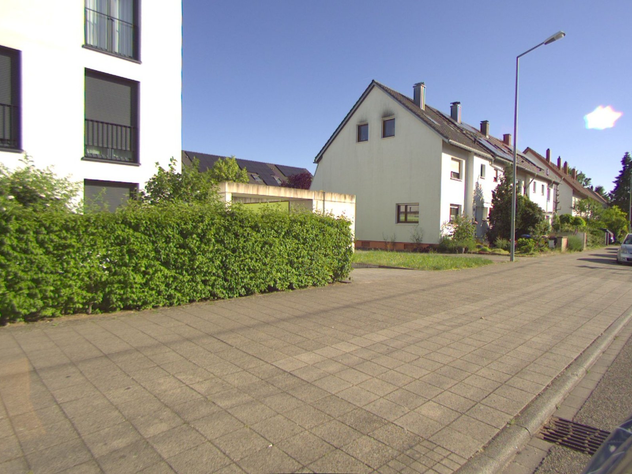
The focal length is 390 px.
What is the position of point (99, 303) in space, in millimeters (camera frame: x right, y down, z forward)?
(-3439, 1022, 6225)

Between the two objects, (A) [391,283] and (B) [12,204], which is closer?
(B) [12,204]

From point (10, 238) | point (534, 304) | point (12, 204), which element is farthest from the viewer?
point (534, 304)

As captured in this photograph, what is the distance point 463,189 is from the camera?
2497 cm

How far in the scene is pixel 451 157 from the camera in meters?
23.6

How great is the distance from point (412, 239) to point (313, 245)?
17.1 metres

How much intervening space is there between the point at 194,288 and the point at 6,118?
695 centimetres

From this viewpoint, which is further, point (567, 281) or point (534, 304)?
point (567, 281)

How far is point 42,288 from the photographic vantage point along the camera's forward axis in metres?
5.34

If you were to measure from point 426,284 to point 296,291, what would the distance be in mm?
3337

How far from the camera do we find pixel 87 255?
5.64 metres

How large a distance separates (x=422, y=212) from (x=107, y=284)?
2050 centimetres

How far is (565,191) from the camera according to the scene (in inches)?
1885

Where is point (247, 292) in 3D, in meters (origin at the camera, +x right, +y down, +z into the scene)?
(-1.36, 1.05, 7.78)

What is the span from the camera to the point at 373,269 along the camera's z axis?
1224 cm

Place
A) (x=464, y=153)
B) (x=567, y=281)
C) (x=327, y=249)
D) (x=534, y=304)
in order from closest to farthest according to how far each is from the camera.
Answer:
(x=534, y=304)
(x=327, y=249)
(x=567, y=281)
(x=464, y=153)

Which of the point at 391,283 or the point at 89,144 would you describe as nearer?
the point at 391,283

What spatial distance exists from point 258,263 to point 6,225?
3868 millimetres

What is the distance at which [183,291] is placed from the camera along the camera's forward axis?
661 cm

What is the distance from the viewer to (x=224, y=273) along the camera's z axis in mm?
6991

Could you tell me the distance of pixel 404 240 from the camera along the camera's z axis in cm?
2481

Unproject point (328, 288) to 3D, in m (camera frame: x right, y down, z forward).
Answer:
(0.26, 1.03, 8.10)

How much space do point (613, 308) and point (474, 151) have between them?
19.5 m
